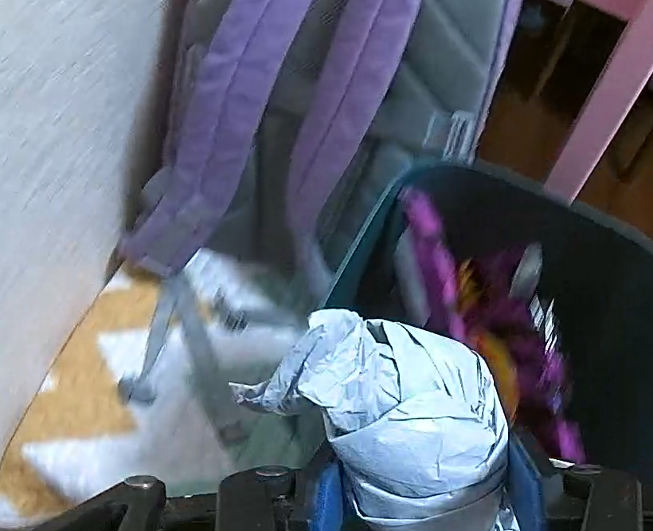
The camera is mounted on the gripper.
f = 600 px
So how far away from us is the spot at pixel (259, 430) in this picture?
=> Around 54.7 centimeters.
Quick sanity check: the spot at pixel (206, 324) more than 28 centimeters out from the camera? True or false?
=> True.
The spot at pixel (34, 119) is how far from the spot at pixel (1, 505)?
=> Around 36.6 centimeters.
What is the depth value of the spot at pixel (241, 219)?
=> Around 62.0 centimeters.
Of the spot at pixel (475, 492) and the spot at pixel (650, 366), which is a longer way from the camera?
=> The spot at pixel (650, 366).
